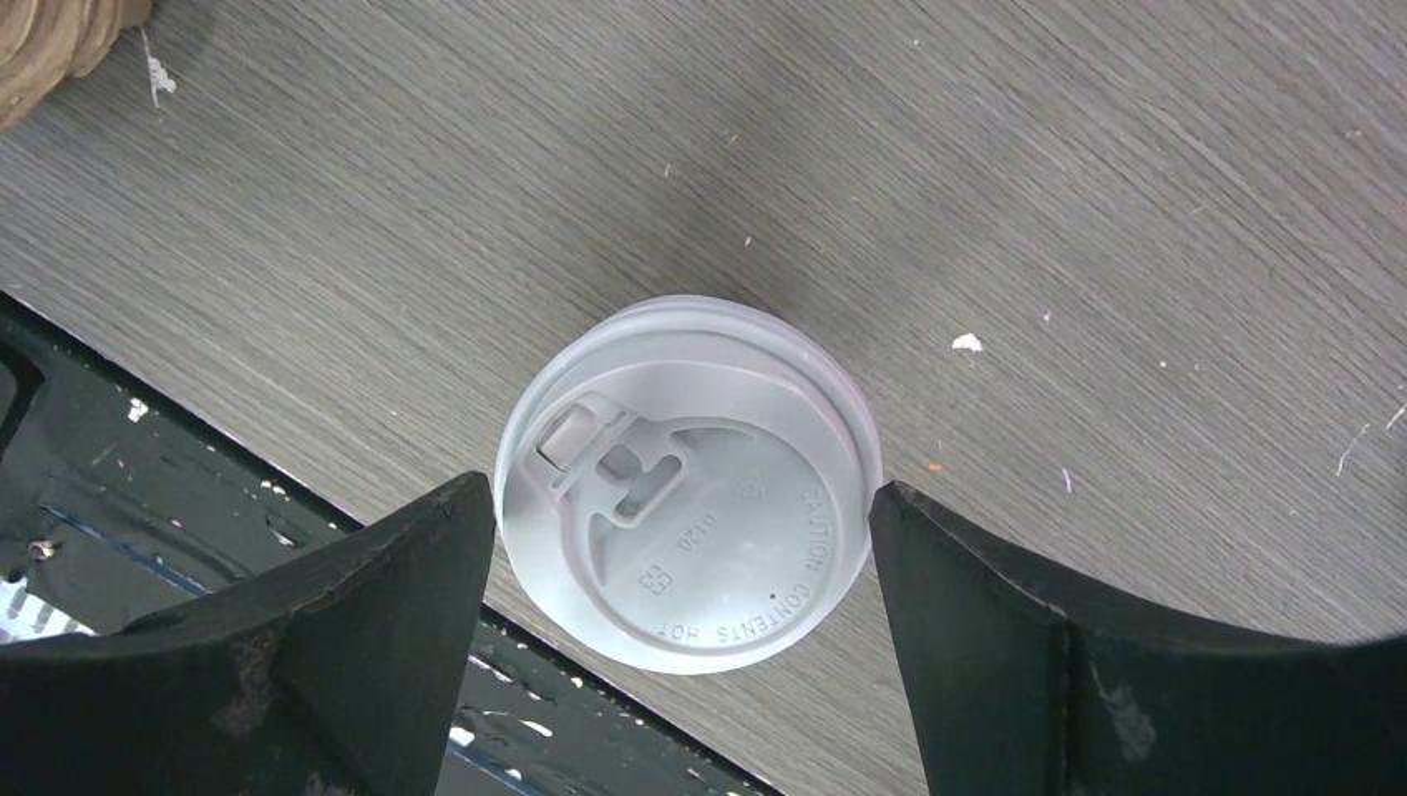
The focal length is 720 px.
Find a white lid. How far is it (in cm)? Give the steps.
Position in the image: (691, 473)
Endpoints: (556, 621), (823, 354)
Size in pixels = √((823 − 556)² + (621 − 354)²) = 378 px
True size ≈ 8.5 cm
Depth = focal length × true size ÷ size in pixels = 720 × 8.5 ÷ 378 = 16.2 cm
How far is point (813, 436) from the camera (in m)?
0.145
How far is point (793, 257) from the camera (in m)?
0.240
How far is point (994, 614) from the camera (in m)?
0.090
